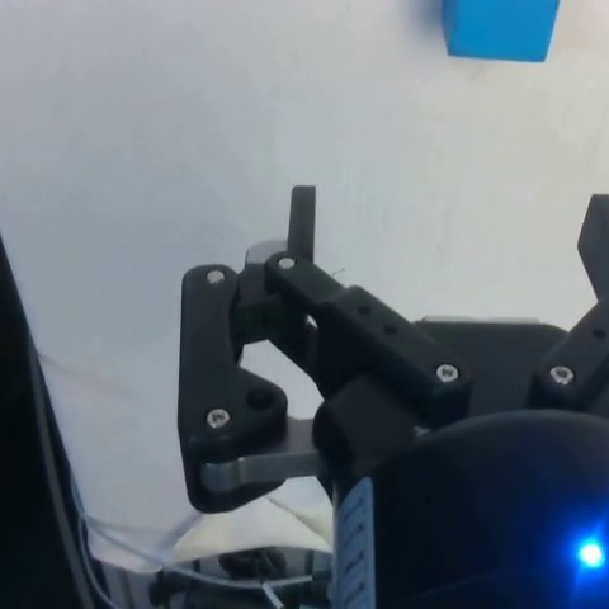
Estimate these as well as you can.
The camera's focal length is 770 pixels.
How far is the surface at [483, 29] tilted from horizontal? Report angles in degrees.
2 deg.
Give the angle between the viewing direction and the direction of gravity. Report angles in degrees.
42 deg.
